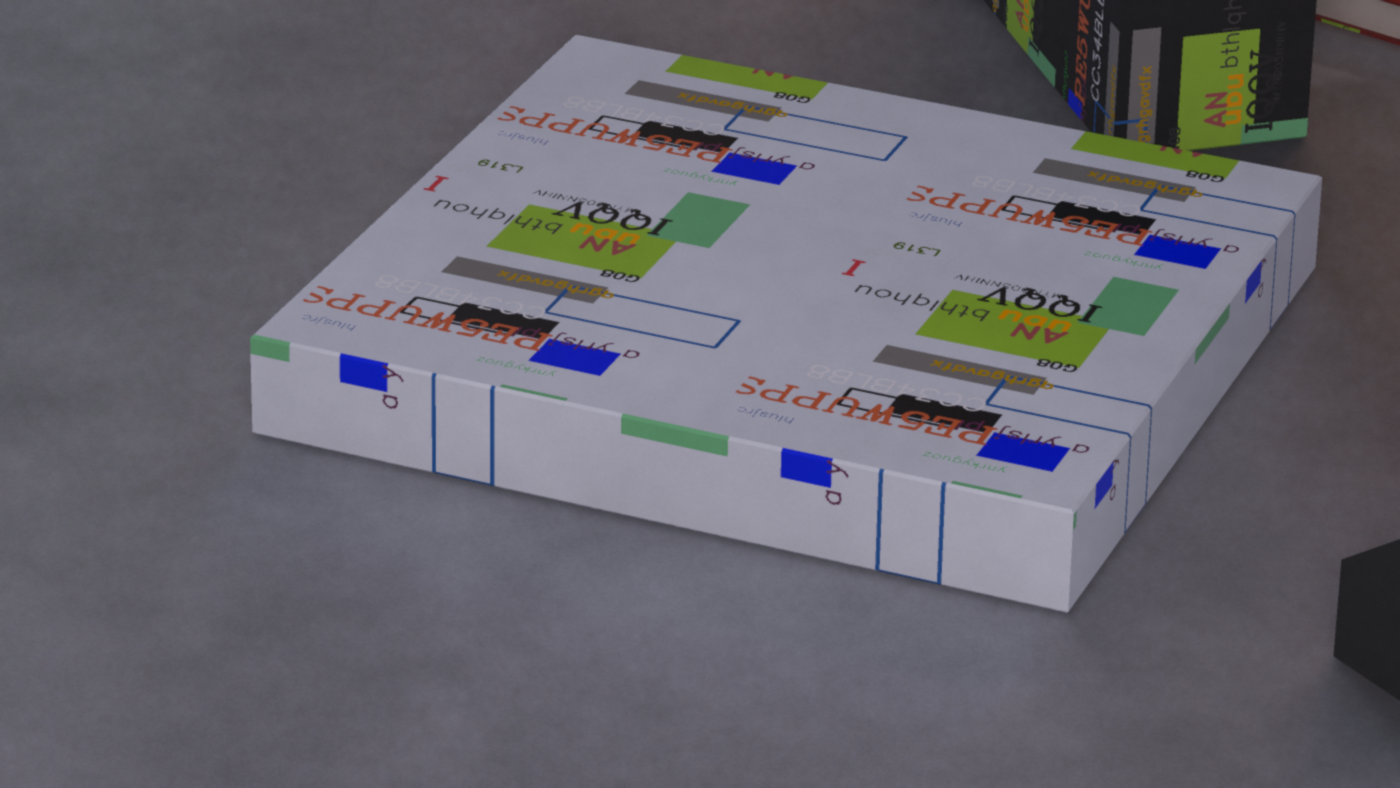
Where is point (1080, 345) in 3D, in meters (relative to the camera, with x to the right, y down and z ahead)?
(0.095, -0.012, 1.381)

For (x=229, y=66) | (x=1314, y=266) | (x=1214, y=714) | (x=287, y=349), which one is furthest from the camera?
(x=229, y=66)

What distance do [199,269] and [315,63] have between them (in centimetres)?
13.4

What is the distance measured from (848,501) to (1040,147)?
187 millimetres

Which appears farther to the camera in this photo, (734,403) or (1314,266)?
(1314,266)

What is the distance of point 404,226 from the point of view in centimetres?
143.4

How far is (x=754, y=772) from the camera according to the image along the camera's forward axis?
4.117 feet

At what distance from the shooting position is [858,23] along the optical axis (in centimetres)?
162.1

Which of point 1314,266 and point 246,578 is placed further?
point 1314,266

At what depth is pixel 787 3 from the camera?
1.633 metres

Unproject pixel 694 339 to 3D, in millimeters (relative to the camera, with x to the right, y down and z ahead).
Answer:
(-1, -14, 1381)

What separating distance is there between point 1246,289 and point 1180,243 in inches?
0.97

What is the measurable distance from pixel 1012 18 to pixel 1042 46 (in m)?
0.026

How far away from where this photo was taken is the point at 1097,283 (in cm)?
141.2

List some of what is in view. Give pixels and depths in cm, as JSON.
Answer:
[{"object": "box", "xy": [798, 317], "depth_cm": 139.2}]

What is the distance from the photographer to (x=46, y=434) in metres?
1.391

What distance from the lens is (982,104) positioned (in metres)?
1.573

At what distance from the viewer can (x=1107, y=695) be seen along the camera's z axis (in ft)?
4.223
